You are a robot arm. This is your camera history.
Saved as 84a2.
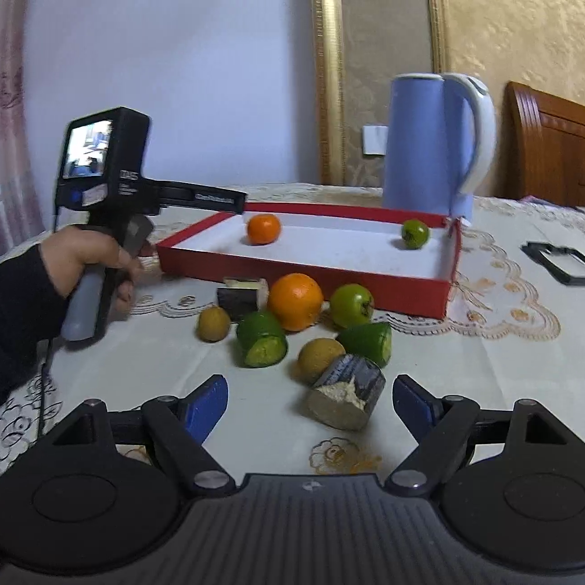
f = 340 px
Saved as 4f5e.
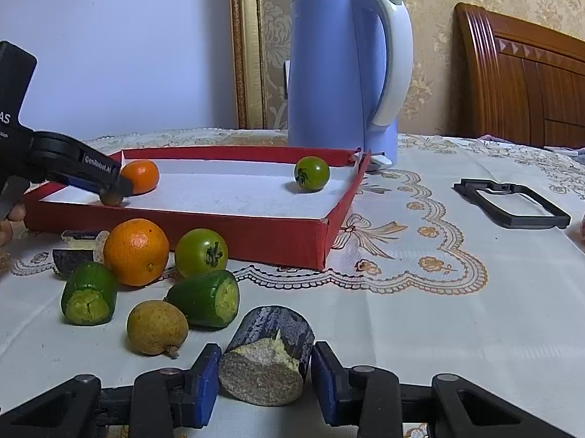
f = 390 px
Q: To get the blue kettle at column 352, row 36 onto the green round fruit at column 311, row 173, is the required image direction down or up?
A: Down
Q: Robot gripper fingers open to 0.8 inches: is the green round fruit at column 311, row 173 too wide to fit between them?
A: Yes
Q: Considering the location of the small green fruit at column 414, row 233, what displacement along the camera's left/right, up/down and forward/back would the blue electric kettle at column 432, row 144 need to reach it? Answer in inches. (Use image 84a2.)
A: 1.9 inches left, 5.4 inches down and 1.5 inches back
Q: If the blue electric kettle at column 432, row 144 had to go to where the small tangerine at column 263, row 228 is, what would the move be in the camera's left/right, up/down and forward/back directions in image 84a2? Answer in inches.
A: 8.9 inches left, 5.0 inches down and 0.1 inches back
